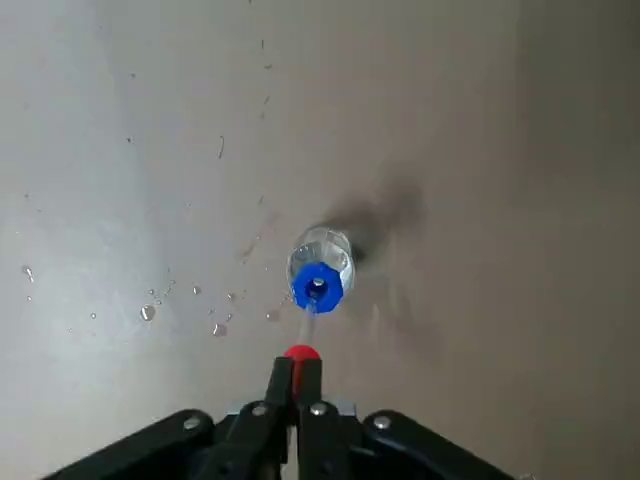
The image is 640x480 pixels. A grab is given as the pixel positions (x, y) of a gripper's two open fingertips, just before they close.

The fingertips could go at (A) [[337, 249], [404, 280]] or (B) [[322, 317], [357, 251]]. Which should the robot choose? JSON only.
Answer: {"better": "B", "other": "finger_hits_object"}

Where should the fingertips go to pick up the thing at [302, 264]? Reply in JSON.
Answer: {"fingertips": [[274, 267], [355, 271]]}

